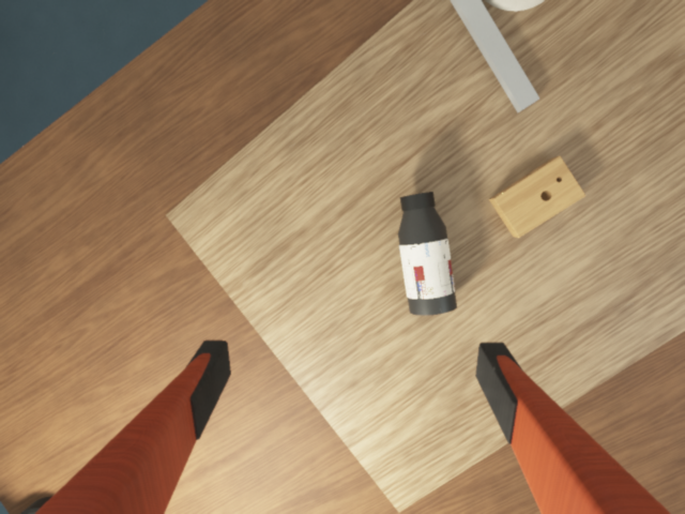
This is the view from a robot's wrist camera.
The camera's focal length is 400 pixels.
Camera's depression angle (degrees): 81 deg
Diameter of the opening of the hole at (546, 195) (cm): 0.9 cm
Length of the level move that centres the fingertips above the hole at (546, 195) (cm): 17.0 cm
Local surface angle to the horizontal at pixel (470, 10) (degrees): 1 deg
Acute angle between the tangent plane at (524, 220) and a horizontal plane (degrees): 0 deg
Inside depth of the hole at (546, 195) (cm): 1.0 cm
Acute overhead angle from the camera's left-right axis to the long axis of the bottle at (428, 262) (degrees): 81 deg
